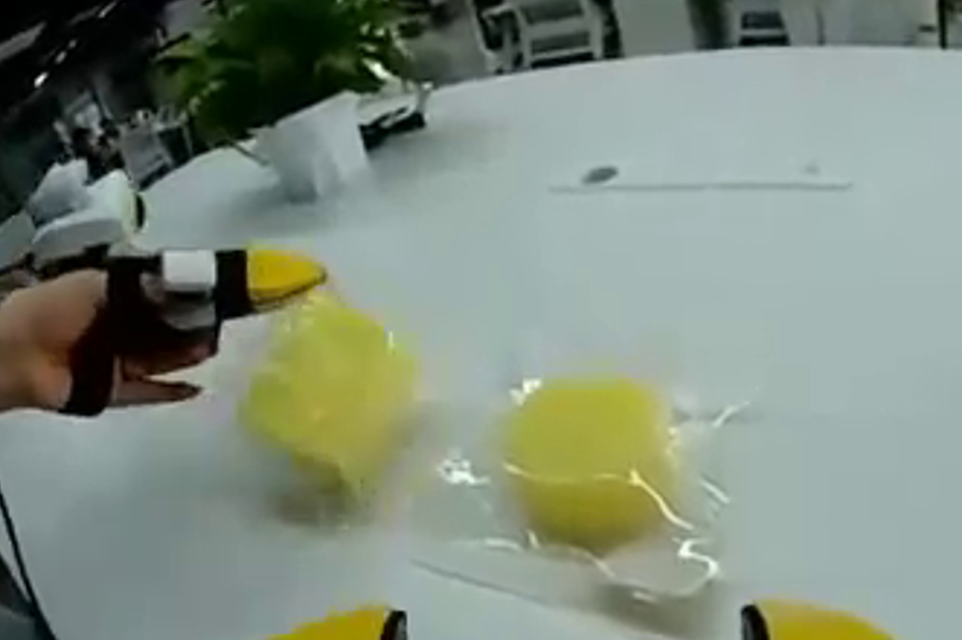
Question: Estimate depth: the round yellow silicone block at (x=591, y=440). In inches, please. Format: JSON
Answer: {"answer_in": 10.5}

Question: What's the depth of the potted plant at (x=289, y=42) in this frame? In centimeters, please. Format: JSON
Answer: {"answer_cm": 67.2}

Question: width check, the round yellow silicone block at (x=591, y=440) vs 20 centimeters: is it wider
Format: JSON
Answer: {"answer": false}

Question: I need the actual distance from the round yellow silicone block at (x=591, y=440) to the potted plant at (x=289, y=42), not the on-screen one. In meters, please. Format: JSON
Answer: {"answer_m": 0.708}

